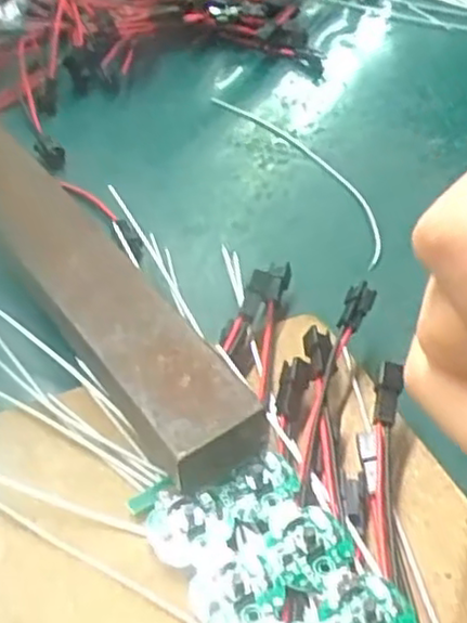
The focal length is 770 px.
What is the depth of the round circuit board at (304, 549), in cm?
19.7
